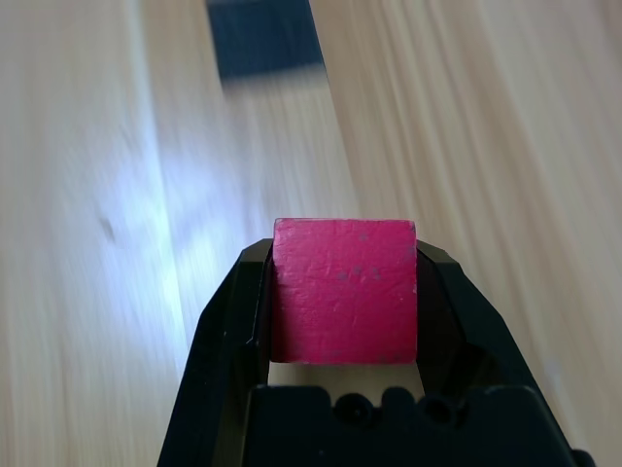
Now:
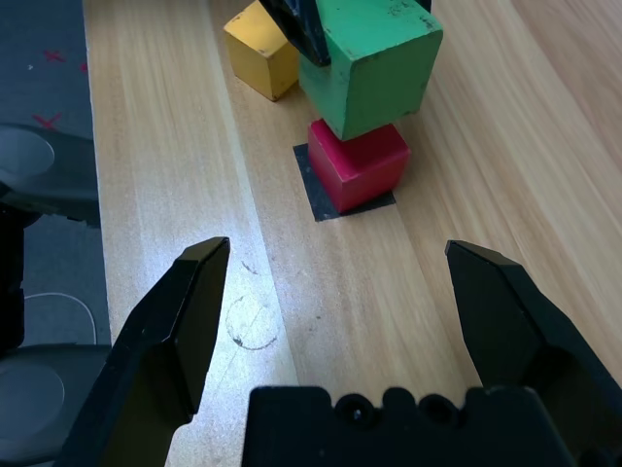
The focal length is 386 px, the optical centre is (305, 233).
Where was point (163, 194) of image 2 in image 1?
[26, 33]
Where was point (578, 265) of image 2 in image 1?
[536, 150]
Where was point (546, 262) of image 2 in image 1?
[497, 145]
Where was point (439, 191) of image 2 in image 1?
[380, 52]
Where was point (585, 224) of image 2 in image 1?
[553, 103]
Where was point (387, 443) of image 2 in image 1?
on the gripper
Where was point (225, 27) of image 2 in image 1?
out of view
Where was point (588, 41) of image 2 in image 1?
out of view
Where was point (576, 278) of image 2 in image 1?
[530, 166]
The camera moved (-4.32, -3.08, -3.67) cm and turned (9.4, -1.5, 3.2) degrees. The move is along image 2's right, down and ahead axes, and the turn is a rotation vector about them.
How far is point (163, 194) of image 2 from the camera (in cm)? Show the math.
In image 1: (26, 33)
Lens distortion: small
Corrected for the turn = (26, 33) rotated by (-9.4, 1.5, -3.2) degrees = (50, 124)
Parallax in x = 50 − 163 = -113 px
Pixels from centre = 50 − 305 = -255 px
Depth = (focal length × move right − pixels from centre × move ahead) / parallax = (386 × (-4.32) − (-255) × (-3.67)) / (-113) = (-1667.52 − 935.85) / (-113) = -2603.37 / (-113) = 23.0 cm
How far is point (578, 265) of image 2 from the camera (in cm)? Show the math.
In image 1: (536, 150)
Lens distortion: small
Corrected for the turn = (536, 150) rotated by (-9.4, 1.5, -3.2) degrees = (541, 201)
Parallax in y = 201 − 265 = -64 px
Pixels from centre = 201 − 233 = -32 px
Depth = (focal length × move down − pixels from centre × move ahead) / parallax = (386 × (-3.08) − (-32) × (-3.67)) / (-64) = (-1188.88 − 117.44) / (-64) = -1306.32 / (-64) = 20.4 cm
